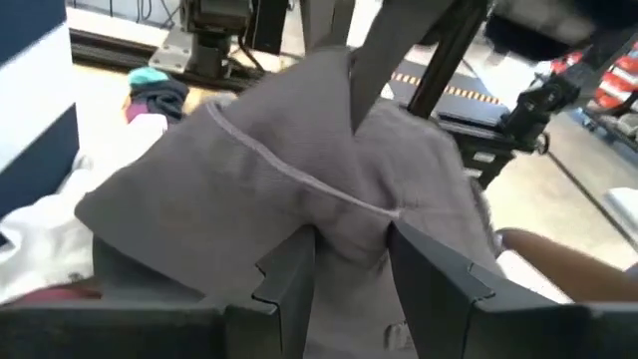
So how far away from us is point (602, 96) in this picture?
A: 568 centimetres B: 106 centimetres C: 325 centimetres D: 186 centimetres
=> C
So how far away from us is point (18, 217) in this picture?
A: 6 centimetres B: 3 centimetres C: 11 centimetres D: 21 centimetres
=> D
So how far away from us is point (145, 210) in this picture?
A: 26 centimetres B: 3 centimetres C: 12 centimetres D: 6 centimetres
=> C
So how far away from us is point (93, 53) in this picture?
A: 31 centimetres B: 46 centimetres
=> B
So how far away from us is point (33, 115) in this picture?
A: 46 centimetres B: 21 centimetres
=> B
